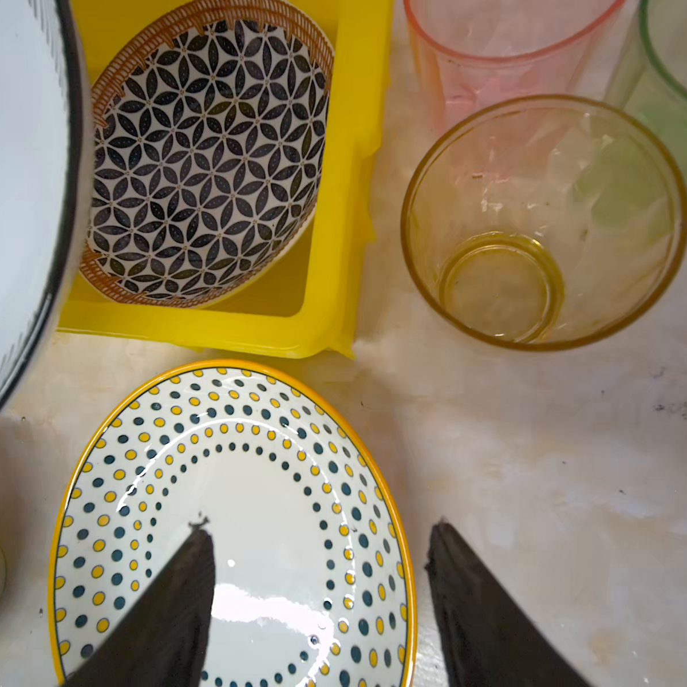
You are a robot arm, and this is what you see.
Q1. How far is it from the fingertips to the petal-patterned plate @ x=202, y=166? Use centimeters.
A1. From the fingertips, the distance to the petal-patterned plate @ x=202, y=166 comes to 25.4 centimeters.

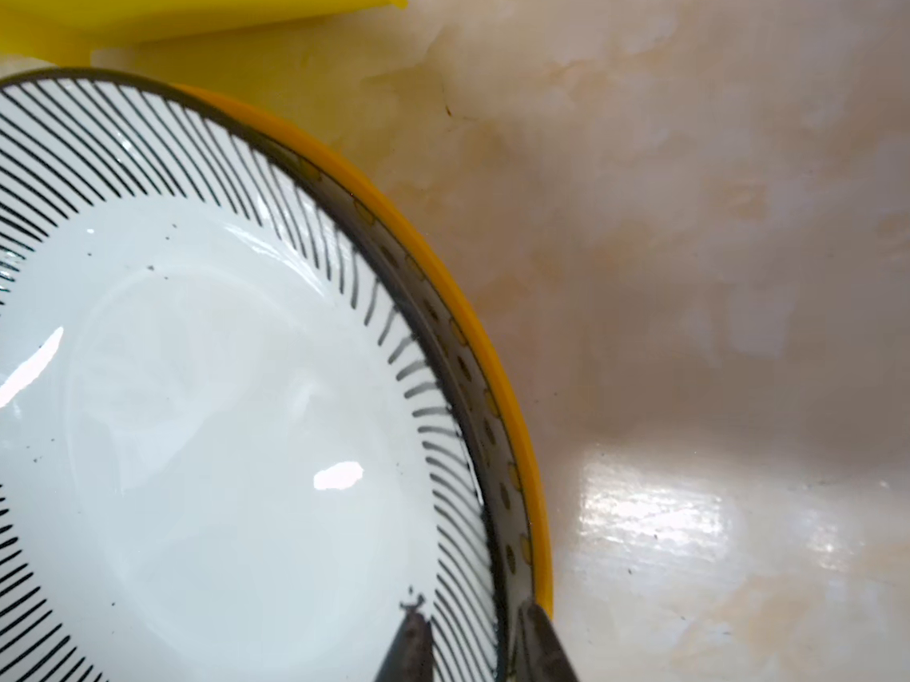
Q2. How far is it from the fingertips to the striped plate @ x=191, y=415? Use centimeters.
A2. From the fingertips, the distance to the striped plate @ x=191, y=415 comes to 10.1 centimeters.

